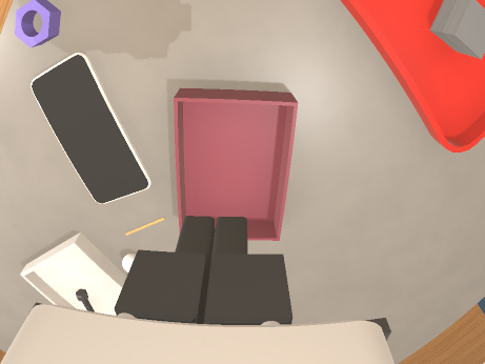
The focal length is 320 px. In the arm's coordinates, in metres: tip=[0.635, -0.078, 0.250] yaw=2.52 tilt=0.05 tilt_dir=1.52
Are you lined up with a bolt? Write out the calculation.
Bolt: pixel (84, 297)
Spot straight below the gripper: (225, 105)
Gap right in the picture ≈ -0.198 m
Gap up in the picture ≈ -0.259 m
Picture right, in the arm's axes = (cos(yaw), sin(yaw)) = (cos(2.52), sin(2.52)) = (-0.813, 0.582)
Picture up, in the arm's axes = (-sin(yaw), cos(yaw)) = (-0.582, -0.813)
Move = gap right * picture right + gap up * picture up = -0.198 * (-0.813, 0.582) + (-0.259) * (-0.582, -0.813) = (0.312, 0.095) m
New position = tip + move = (0.635, -0.078) + (0.312, 0.095) = (0.947, 0.017) m
Length of the move = sqrt(0.312^2 + 0.095^2) = 0.326 m
Lined up (within 0.02 m)? 0.326 >= 0.02, so no
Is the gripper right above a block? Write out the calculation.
Block: pixel (464, 25)
Spot straight below the gripper: (225, 105)
Gap right in the picture ≈ 0.202 m
Gap up in the picture ≈ 0.088 m
Picture right, in the arm's axes = (cos(yaw), sin(yaw)) = (cos(2.52), sin(2.52)) = (-0.813, 0.582)
Picture up, in the arm's axes = (-sin(yaw), cos(yaw)) = (-0.582, -0.813)
Move = gap right * picture right + gap up * picture up = 0.202 * (-0.813, 0.582) + 0.088 * (-0.582, -0.813) = (-0.215, 0.046) m
New position = tip + move = (0.635, -0.078) + (-0.215, 0.046) = (0.420, -0.032) m
Length of the move = sqrt((-0.215)^2 + 0.046^2) = 0.220 m
Lined up (within 0.02 m)? 0.220 >= 0.02, so no
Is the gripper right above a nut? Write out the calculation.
Nut: pixel (27, 22)
Spot straight below the gripper: (225, 105)
Gap right in the picture ≈ -0.182 m
Gap up in the picture ≈ 0.089 m
Picture right, in the arm's axes = (cos(yaw), sin(yaw)) = (cos(2.52), sin(2.52)) = (-0.813, 0.582)
Picture up, in the arm's axes = (-sin(yaw), cos(yaw)) = (-0.582, -0.813)
Move = gap right * picture right + gap up * picture up = -0.182 * (-0.813, 0.582) + 0.089 * (-0.582, -0.813) = (0.096, -0.178) m
New position = tip + move = (0.635, -0.078) + (0.096, -0.178) = (0.731, -0.256) m
Length of the move = sqrt(0.096^2 + (-0.178)^2) = 0.202 m
Lined up (within 0.02 m)? 0.202 >= 0.02, so no
